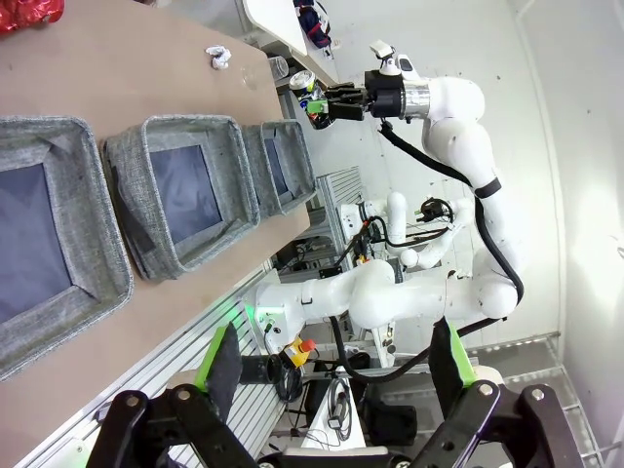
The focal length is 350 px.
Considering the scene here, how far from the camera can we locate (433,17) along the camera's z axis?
2937 mm

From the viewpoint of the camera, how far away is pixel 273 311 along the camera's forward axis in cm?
98.2

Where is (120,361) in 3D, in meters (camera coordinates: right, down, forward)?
(-0.262, 0.164, 0.407)

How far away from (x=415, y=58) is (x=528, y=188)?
1.733 m

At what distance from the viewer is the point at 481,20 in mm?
2789

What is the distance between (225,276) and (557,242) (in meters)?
3.651

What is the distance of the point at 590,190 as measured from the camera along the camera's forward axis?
2.244 m

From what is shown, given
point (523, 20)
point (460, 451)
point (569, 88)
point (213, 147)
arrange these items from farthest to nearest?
point (523, 20) > point (569, 88) > point (213, 147) > point (460, 451)

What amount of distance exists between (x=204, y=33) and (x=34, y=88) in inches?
19.78

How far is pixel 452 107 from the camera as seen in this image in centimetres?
61.1

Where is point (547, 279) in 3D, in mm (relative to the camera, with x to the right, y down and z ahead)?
(2522, 434, 3264)

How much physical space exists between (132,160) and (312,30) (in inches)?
84.97

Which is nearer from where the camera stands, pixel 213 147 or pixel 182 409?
pixel 182 409

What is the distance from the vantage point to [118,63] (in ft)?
1.524

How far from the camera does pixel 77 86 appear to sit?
38.8 centimetres

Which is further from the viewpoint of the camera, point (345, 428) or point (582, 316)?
point (582, 316)

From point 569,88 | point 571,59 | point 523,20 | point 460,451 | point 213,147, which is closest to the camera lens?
point 460,451

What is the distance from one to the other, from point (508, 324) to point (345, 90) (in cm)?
387.7

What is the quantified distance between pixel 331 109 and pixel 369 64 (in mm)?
3169

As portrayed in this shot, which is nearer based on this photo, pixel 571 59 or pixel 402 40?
pixel 571 59

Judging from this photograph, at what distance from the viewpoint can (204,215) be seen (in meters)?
0.638

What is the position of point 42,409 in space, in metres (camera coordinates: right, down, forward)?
(-0.306, 0.190, 0.277)

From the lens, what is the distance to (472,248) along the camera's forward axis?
3.485 metres
